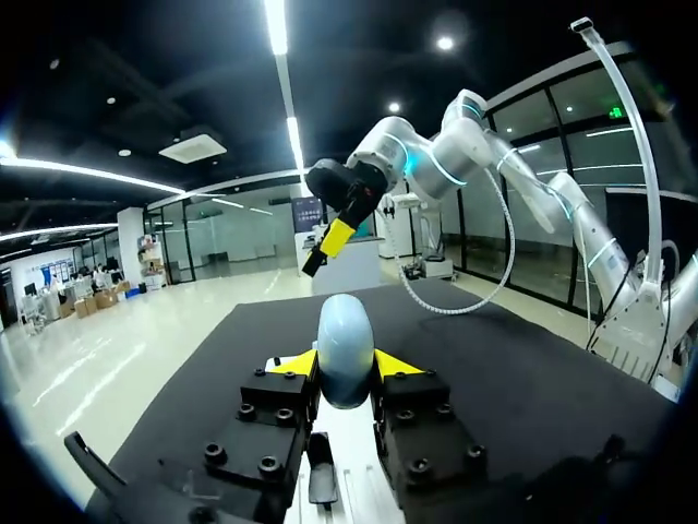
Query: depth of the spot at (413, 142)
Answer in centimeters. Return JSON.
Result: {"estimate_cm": 38.8}
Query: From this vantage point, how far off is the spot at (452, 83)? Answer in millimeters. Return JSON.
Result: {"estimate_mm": 1961}
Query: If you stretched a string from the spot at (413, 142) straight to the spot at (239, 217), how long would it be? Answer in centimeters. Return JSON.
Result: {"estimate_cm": 490.1}
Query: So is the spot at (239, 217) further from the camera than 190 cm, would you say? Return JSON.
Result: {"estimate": true}
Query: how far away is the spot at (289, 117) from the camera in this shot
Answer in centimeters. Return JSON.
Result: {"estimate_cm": 240.5}
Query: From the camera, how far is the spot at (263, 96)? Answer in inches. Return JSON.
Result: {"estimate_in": 79.6}
